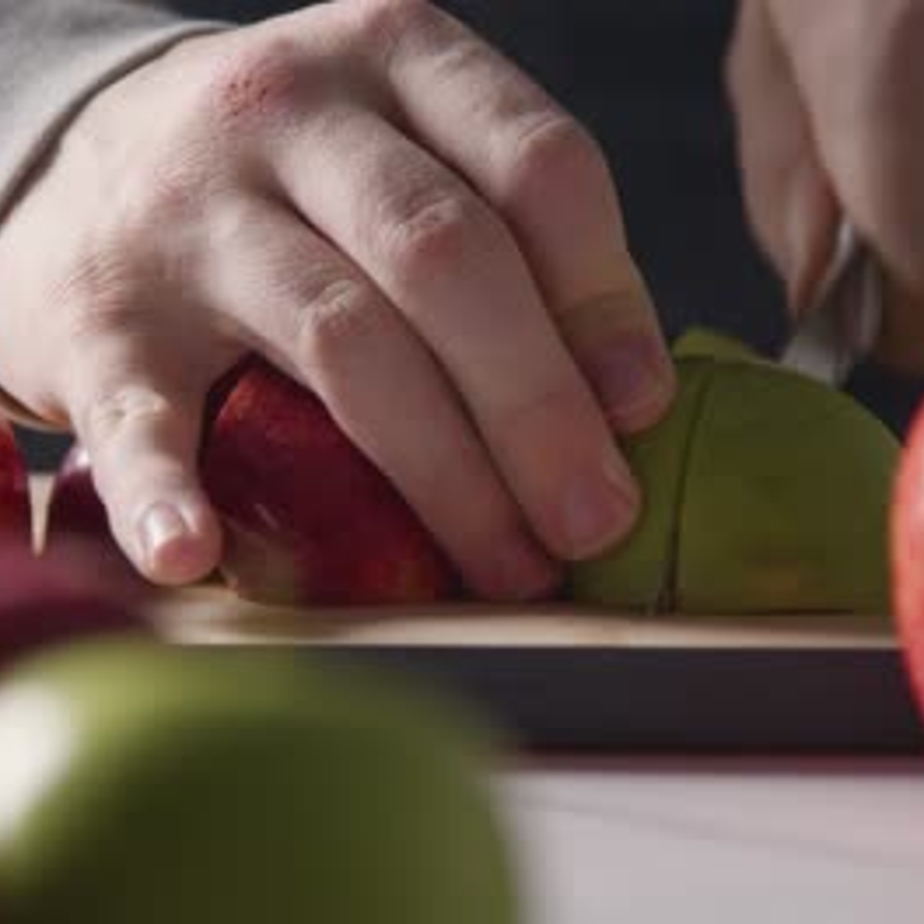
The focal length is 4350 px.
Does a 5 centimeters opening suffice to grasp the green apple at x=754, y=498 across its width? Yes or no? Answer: no
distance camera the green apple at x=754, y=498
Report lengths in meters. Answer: I'd say 0.804 meters.
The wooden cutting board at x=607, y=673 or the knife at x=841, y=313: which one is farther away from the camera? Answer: I'd go with the knife.
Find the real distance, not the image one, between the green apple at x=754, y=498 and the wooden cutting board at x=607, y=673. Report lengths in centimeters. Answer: Roughly 8.6 centimeters in a straight line.
